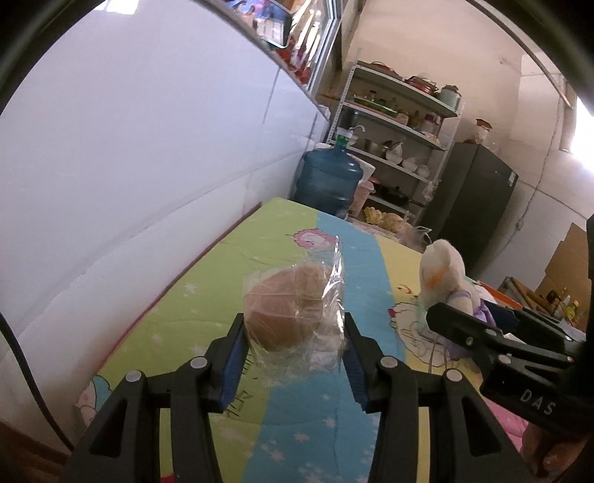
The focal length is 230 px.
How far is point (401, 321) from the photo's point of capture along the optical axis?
250mm

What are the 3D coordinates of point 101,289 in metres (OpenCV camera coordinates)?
(-0.133, 0.020, 0.114)

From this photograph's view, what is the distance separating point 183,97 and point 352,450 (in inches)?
11.50

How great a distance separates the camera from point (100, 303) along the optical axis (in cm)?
11.5

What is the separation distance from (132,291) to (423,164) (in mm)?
2362

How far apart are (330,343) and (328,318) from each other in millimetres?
11

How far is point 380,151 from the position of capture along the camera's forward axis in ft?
5.60

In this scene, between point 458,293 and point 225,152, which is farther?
point 225,152

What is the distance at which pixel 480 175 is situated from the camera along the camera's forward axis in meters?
1.32

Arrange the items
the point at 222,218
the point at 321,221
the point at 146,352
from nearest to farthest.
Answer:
1. the point at 146,352
2. the point at 222,218
3. the point at 321,221

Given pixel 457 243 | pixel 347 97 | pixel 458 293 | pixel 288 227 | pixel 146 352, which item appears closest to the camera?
pixel 458 293

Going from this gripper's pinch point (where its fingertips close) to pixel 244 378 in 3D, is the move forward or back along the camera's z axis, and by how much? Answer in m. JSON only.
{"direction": "forward", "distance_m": 0.022}

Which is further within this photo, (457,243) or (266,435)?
(457,243)

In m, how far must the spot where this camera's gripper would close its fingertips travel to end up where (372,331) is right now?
0.13

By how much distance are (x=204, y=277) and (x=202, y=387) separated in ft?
0.58

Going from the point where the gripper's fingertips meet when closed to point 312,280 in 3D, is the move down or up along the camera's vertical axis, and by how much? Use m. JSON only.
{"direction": "up", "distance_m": 0.025}

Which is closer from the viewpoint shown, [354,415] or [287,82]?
[354,415]

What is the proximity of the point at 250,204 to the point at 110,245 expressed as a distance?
32.8 centimetres

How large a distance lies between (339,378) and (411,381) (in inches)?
4.88

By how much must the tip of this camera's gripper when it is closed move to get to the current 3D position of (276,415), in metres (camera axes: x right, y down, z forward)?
(-0.013, 0.075, 0.003)

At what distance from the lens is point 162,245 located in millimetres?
184

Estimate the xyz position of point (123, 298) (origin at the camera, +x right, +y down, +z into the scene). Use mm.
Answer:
(-136, 31, 141)

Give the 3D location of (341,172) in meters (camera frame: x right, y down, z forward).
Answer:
(0.188, -0.347, 0.857)

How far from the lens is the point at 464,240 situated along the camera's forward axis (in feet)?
5.36

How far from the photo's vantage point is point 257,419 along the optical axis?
0.418 ft

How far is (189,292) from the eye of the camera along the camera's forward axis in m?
0.20

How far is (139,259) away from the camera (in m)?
0.15
